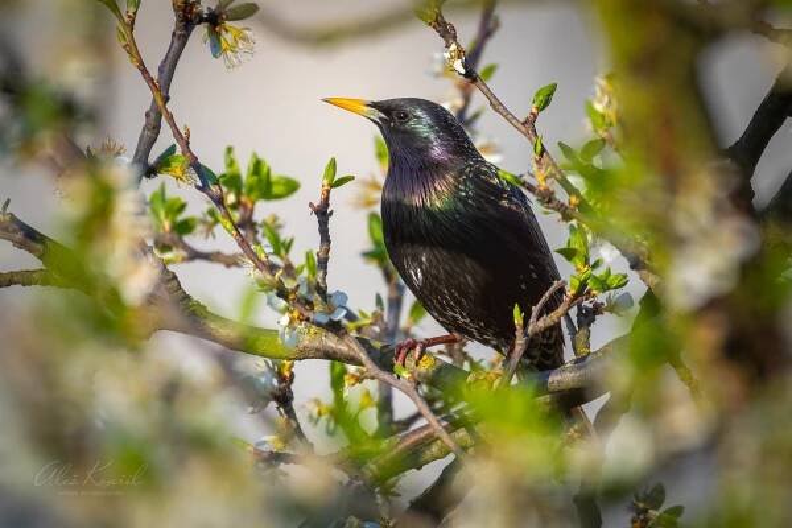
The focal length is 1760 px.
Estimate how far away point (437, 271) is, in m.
0.948
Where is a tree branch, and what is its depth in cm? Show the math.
Position in the image: (324, 238)
Edge pixels: (322, 300), (324, 181)
Size in pixels = sqrt((324 - 322)^2 + (300 - 181)^2) = 119 px
Actual size: about 4.5 cm
Depth = focal length * actual size / size in pixels = 1760 * 4.5 / 119 = 66.6 cm
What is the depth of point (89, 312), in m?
0.466
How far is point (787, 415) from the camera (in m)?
0.427
